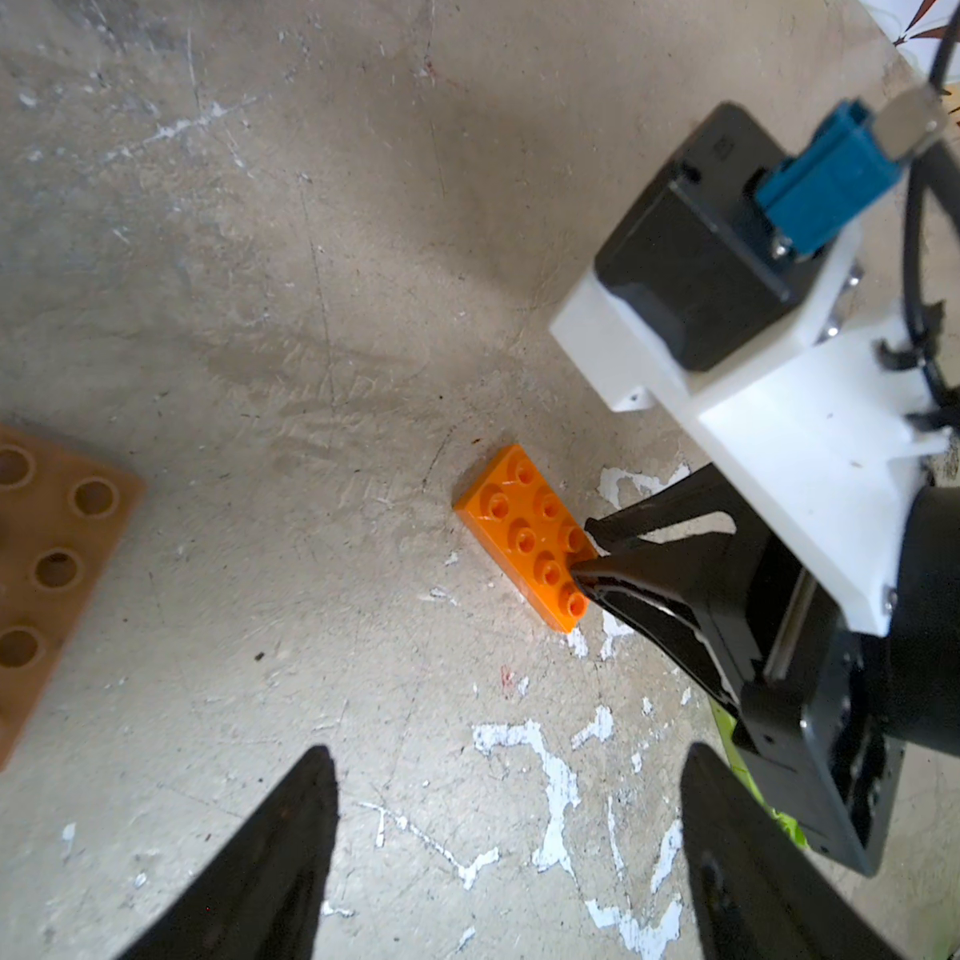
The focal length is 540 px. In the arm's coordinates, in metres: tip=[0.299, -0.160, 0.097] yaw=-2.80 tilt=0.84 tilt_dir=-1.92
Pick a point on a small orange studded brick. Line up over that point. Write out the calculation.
Small orange studded brick: at (518, 518)
Where the gripper would land: (352, 682)
Offset right in the image ≈ 0.053 m
Offset up in the image ≈ 0.048 m
Image right, in the arm's axes = (cos(yaw), sin(yaw)) = (cos(-2.80), sin(-2.80)) = (-0.942, -0.335)
Image up, in the arm's axes = (-sin(yaw), cos(yaw)) = (0.335, -0.942)
Move = offset right · image right + offset up · image up = 0.053 · (-0.942, -0.335) + 0.048 · (0.335, -0.942) = (-0.034, -0.063) m
Target = tip + move = (0.299, -0.160) + (-0.034, -0.063) = (0.265, -0.223) m
Distance to move = √((-0.034)² + (-0.063)²) = 0.072 m
Already lined up (within 0.02 m)? 0.072 ≥ 0.02, so no
